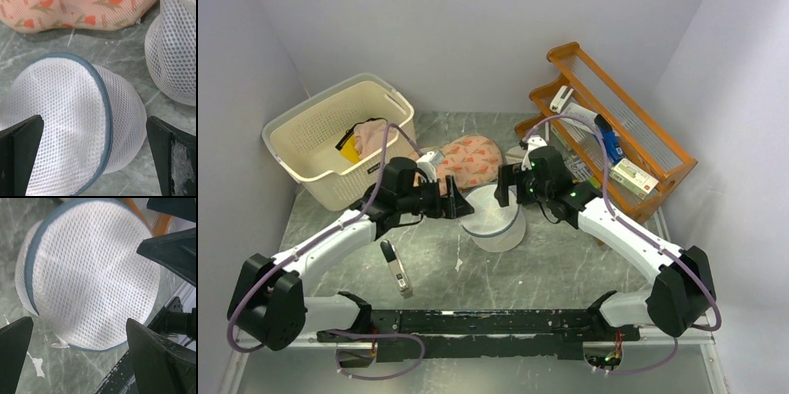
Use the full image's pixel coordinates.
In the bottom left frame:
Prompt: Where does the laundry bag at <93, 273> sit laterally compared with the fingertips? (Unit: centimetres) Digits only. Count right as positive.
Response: +1.3

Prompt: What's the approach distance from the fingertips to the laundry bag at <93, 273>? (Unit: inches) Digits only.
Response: 2.5

